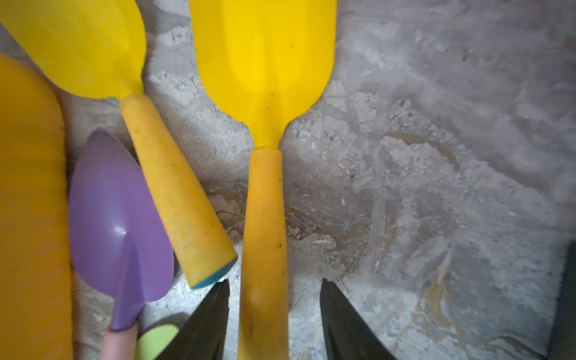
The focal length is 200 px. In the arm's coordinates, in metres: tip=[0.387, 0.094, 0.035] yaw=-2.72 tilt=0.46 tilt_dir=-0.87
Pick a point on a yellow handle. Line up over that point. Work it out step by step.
Yellow handle: at (262, 331)
Going straight down, the gripper lands at: (277, 292)
Offset right in the picture: about -0.005 m
Offset up in the picture: about -0.012 m
Picture right, in the arm's axes = (cos(yaw), sin(yaw)) = (cos(-2.72), sin(-2.72)) = (-0.912, -0.409)
Picture up, in the arm's axes = (-sin(yaw), cos(yaw)) = (0.409, -0.912)
Move = offset right * picture right + offset up * picture up = -0.005 * (-0.912, -0.409) + (-0.012) * (0.409, -0.912) = (0.000, 0.013) m
Goal = tip + move = (0.387, 0.094) + (0.000, 0.013) = (0.387, 0.107) m
Length of the move = sqrt(0.000^2 + 0.013^2) = 0.013 m
Lined up to begin with (within 0.02 m)? 0.013 < 0.02, so yes
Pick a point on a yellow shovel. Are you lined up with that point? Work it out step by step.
Yellow shovel: at (265, 43)
Going straight down, the gripper lands at: (277, 292)
Offset right in the picture: about -0.009 m
Offset up in the picture: about 0.117 m
Picture right, in the arm's axes = (cos(yaw), sin(yaw)) = (cos(-2.72), sin(-2.72)) = (-0.912, -0.409)
Picture up, in the arm's axes = (-sin(yaw), cos(yaw)) = (0.409, -0.912)
Move = offset right * picture right + offset up * picture up = -0.009 * (-0.912, -0.409) + 0.117 * (0.409, -0.912) = (0.056, -0.103) m
Goal = tip + move = (0.387, 0.094) + (0.056, -0.103) = (0.443, -0.009) m
Length of the move = sqrt(0.056^2 + (-0.103)^2) = 0.117 m
Lined up (within 0.02 m)? 0.117 >= 0.02, so no
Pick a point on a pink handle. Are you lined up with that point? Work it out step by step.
Pink handle: at (118, 346)
Going straight down, the gripper lands at: (277, 292)
Offset right in the picture: about -0.098 m
Offset up in the picture: about -0.046 m
Picture right, in the arm's axes = (cos(yaw), sin(yaw)) = (cos(-2.72), sin(-2.72)) = (-0.912, -0.409)
Picture up, in the arm's axes = (-sin(yaw), cos(yaw)) = (0.409, -0.912)
Move = offset right * picture right + offset up * picture up = -0.098 * (-0.912, -0.409) + (-0.046) * (0.409, -0.912) = (0.071, 0.082) m
Goal = tip + move = (0.387, 0.094) + (0.071, 0.082) = (0.458, 0.176) m
Length of the move = sqrt(0.071^2 + 0.082^2) = 0.108 m
Lined up (within 0.02 m)? 0.108 >= 0.02, so no
